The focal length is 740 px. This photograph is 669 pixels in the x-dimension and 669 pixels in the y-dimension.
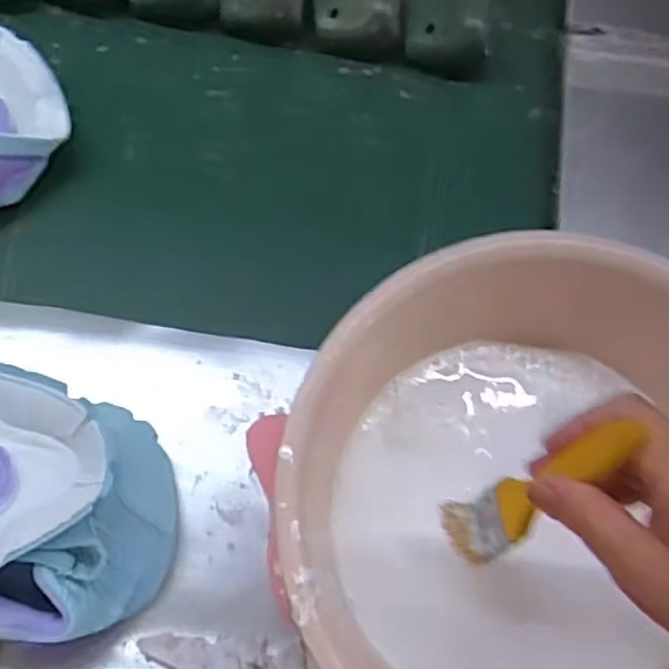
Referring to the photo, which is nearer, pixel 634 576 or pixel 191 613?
pixel 634 576

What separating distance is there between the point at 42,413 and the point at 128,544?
9.7cm

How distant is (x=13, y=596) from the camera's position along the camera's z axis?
404 mm

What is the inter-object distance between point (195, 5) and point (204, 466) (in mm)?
383

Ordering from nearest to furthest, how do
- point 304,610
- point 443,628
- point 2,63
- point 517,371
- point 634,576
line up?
1. point 634,576
2. point 304,610
3. point 443,628
4. point 517,371
5. point 2,63

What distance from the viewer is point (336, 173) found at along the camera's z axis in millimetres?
632

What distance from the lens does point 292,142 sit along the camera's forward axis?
0.641 m

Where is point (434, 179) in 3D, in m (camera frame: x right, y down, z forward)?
(0.081, -0.121, 0.624)

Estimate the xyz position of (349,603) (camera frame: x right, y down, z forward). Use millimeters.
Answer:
(9, 168, 439)

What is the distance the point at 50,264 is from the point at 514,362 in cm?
35.9

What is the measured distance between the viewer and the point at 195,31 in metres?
0.675

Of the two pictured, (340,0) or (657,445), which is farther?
(340,0)

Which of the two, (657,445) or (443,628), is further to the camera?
(443,628)

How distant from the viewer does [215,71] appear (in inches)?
25.86

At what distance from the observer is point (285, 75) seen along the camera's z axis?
0.665 metres

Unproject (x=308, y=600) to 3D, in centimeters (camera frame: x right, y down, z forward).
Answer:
(-1.3, 13.5, 35.7)

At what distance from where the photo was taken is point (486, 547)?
393mm

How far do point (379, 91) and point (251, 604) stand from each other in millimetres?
439

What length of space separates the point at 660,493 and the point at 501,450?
198 millimetres

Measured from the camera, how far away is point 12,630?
1.308ft

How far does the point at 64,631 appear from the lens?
16.02 inches

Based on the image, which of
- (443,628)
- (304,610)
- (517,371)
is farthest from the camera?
(517,371)

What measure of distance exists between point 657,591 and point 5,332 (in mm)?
451
